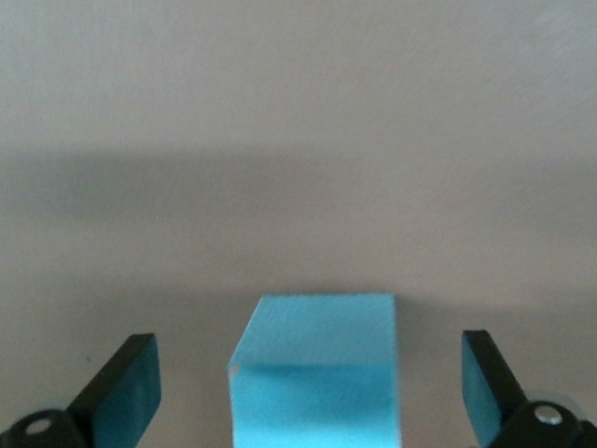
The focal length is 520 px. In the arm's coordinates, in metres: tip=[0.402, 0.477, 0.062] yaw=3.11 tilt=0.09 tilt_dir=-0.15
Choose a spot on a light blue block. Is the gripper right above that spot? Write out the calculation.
Light blue block: at (313, 379)
Spot straight below the gripper: (332, 273)
Error right in the picture ≈ 0.000 m
Error up in the picture ≈ -0.013 m
Picture right, in the arm's axes = (cos(yaw), sin(yaw)) = (cos(3.11), sin(3.11)) = (-1.000, 0.032)
Picture up, in the arm's axes = (-sin(yaw), cos(yaw)) = (-0.032, -1.000)
Move = error right × picture right + error up × picture up = 0.000 × (-1.000, 0.032) + (-0.013) × (-0.032, -1.000) = (0.000, 0.013) m
Target = tip + move = (0.402, 0.477) + (0.000, 0.013) = (0.402, 0.490) m
Length of the move = √(0.000² + 0.013²) = 0.013 m
Lined up (within 0.02 m)? 0.013 < 0.02, so yes
